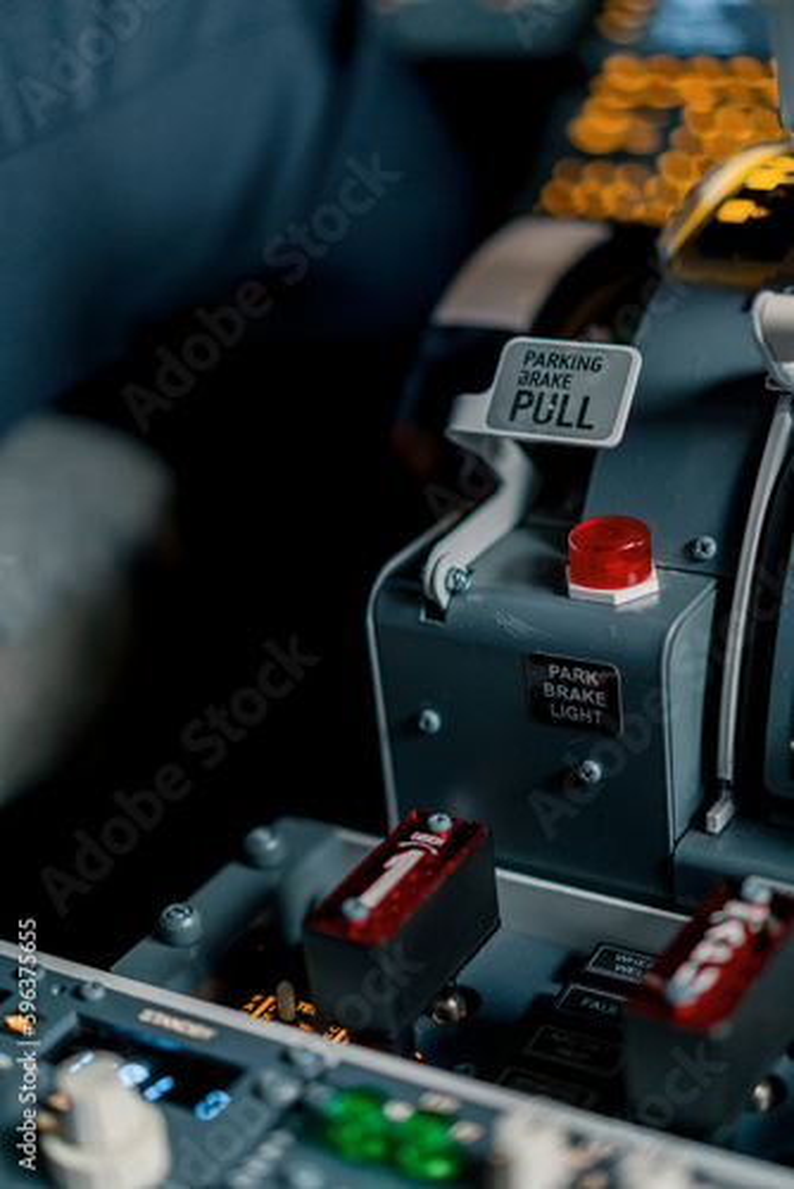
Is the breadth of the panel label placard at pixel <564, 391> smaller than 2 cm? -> Nope
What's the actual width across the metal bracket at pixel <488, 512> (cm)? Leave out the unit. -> 1.2
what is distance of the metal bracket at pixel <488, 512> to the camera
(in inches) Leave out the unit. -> 26.9
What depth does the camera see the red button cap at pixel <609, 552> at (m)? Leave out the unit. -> 0.629
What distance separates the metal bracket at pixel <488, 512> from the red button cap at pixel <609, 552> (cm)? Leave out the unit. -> 6.3
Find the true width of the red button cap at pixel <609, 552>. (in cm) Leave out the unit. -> 2.2
